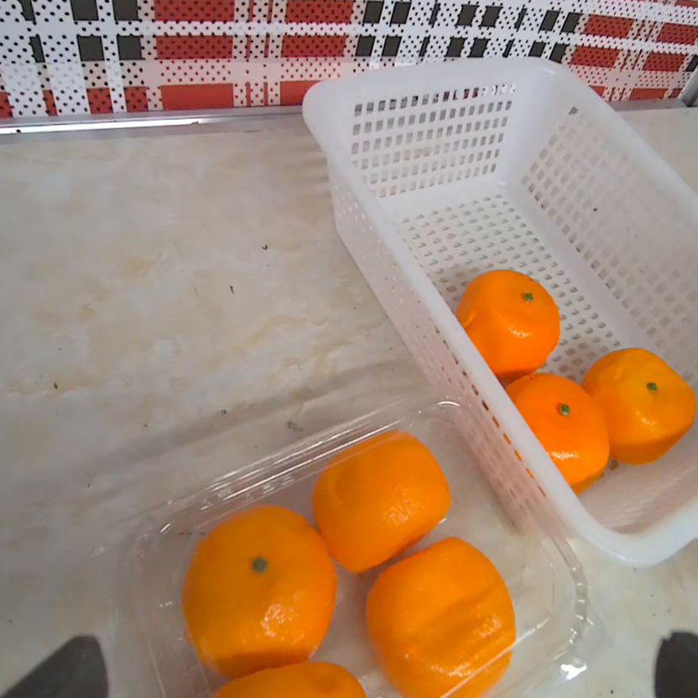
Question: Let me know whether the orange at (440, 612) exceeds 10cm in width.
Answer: No

